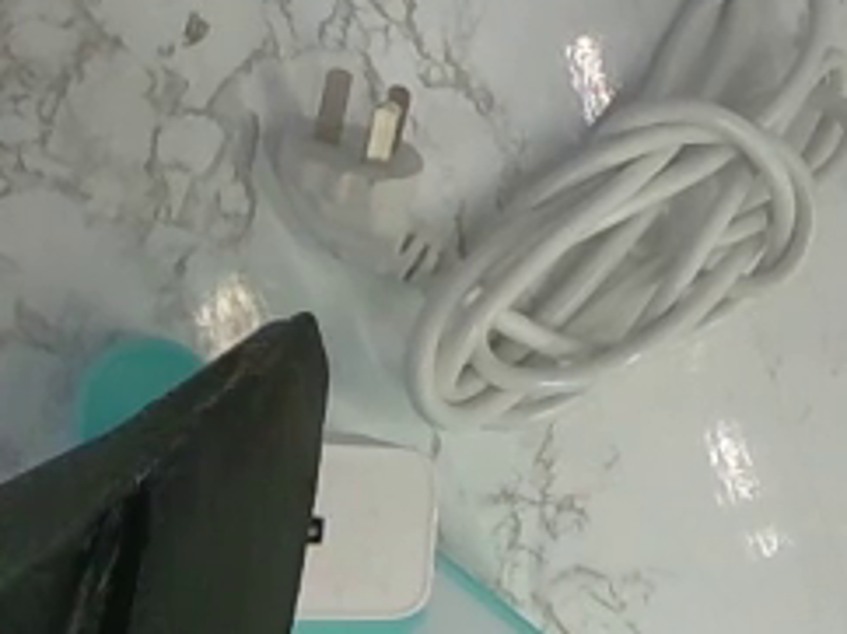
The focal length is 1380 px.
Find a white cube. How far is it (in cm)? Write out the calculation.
Position in the image: (372, 541)
Edge pixels: (361, 620), (388, 447)
Size in pixels = √((388 − 361)² + (620 − 447)²) = 175 px
True size ≈ 3.1 cm
Depth = focal length × true size / size in pixels = 1380 × 3.1 / 175 = 24.4 cm
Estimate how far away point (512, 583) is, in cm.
37.2
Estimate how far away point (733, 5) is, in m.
0.433
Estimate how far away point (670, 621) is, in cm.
39.7
